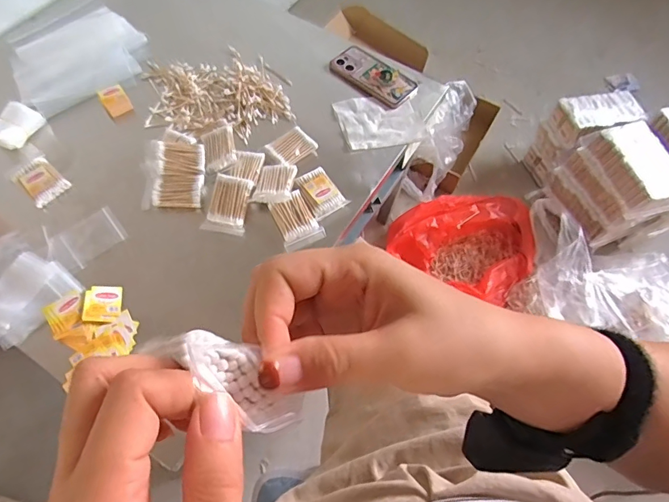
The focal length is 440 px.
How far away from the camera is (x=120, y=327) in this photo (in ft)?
1.91

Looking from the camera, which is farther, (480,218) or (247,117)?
(480,218)

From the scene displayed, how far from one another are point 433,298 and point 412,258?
3.036 ft

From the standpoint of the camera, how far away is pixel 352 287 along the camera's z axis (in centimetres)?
20.3

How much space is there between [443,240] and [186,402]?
40.44 inches

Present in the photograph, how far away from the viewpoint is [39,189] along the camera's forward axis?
0.65 m

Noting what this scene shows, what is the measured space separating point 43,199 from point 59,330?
21.6 centimetres

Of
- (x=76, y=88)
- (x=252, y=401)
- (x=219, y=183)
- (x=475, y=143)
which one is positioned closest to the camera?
(x=252, y=401)

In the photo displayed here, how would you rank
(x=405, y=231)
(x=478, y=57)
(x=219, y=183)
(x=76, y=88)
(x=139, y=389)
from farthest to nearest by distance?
(x=478, y=57)
(x=405, y=231)
(x=76, y=88)
(x=219, y=183)
(x=139, y=389)

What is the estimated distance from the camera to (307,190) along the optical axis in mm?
688

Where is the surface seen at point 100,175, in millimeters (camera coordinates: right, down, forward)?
(-372, -120, 685)

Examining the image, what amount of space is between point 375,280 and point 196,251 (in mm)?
498

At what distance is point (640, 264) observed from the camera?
1017 mm

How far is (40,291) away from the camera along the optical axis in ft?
1.92

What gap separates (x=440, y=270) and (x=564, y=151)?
0.45 metres

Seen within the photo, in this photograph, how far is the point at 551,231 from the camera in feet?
3.62

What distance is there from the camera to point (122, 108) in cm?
74.6

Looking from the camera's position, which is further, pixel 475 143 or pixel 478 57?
pixel 478 57

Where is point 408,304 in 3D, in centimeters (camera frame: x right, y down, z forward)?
(3.2, 2.3, 19.7)

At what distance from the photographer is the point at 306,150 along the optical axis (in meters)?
0.73

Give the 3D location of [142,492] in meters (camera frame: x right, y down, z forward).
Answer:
(-0.064, 0.080, 0.145)

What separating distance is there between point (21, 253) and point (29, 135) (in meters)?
0.21

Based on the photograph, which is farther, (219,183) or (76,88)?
(76,88)
